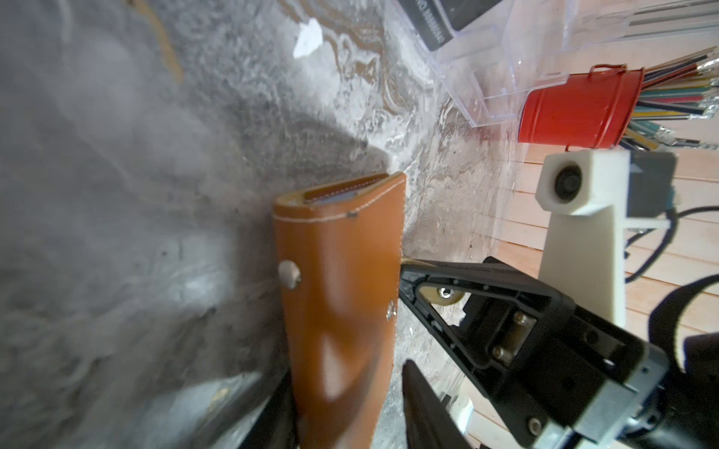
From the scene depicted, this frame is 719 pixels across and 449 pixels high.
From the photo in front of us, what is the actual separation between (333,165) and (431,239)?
0.13 metres

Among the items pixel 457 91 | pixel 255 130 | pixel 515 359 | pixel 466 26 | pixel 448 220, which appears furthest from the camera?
pixel 448 220

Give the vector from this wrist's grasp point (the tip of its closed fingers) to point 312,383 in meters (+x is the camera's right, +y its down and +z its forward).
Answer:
(-0.010, -0.012, -0.025)

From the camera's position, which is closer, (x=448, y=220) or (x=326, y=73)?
(x=326, y=73)

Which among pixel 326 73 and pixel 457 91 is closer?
pixel 326 73

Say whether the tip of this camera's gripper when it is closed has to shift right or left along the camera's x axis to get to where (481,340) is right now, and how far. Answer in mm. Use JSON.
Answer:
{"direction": "right", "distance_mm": 76}

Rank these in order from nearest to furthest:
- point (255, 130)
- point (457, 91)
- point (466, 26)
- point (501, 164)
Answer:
point (255, 130) < point (466, 26) < point (457, 91) < point (501, 164)

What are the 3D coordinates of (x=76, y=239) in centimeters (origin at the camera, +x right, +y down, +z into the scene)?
(-5.0, 0.1, 4.5)

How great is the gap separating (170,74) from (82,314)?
4.7 centimetres

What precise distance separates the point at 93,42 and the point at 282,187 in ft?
0.15

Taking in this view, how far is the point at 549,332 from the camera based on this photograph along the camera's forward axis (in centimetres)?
13.1

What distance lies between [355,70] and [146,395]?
0.11m

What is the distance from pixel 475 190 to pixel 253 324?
254 millimetres

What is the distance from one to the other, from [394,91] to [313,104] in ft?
0.16

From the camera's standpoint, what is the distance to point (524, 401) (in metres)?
0.12

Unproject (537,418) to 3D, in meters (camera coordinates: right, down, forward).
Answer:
(0.085, 0.081, 0.116)

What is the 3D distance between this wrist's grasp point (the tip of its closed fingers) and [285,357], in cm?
2.6

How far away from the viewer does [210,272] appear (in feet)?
0.22

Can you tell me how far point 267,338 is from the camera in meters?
0.09

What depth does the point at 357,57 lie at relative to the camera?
8.8 centimetres

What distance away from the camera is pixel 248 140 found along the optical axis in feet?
0.21

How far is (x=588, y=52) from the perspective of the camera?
1.775 feet

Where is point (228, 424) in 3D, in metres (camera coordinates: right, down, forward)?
(-0.041, 0.059, 0.083)

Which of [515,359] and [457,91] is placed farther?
[457,91]

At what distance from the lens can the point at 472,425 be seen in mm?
676

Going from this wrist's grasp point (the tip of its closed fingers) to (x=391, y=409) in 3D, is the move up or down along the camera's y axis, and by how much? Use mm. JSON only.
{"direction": "down", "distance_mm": 96}

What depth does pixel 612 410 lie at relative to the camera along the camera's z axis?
0.11 metres
